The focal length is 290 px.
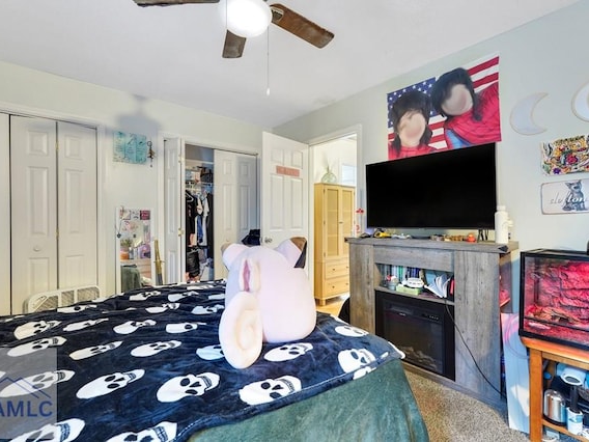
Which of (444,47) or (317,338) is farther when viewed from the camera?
(444,47)

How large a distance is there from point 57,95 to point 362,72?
2738mm

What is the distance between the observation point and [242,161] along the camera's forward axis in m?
4.05

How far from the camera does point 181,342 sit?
113 centimetres

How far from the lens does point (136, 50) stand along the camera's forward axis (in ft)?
7.34

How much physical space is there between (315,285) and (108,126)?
3.08 metres

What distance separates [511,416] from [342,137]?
8.62ft

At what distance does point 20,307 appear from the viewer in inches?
98.3

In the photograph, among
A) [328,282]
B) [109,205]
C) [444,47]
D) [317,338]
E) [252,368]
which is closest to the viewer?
[252,368]

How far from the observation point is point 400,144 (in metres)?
2.62

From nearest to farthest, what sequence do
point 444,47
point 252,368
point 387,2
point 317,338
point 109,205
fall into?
point 252,368 < point 317,338 < point 387,2 < point 444,47 < point 109,205

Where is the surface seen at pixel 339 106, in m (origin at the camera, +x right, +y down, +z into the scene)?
(0.49, -1.25, 3.18)

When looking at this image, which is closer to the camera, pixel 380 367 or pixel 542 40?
pixel 380 367

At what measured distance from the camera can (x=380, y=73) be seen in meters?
2.58

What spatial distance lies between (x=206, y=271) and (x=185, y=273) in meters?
0.77

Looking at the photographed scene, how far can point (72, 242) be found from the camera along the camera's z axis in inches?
108

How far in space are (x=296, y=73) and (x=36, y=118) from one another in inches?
91.5

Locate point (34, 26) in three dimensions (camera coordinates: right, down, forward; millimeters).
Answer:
(-1743, -1305, 1958)

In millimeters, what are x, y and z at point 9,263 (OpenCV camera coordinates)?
(-2389, 352, 2450)

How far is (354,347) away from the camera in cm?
113

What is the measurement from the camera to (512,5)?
1780 millimetres

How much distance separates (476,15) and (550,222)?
140cm
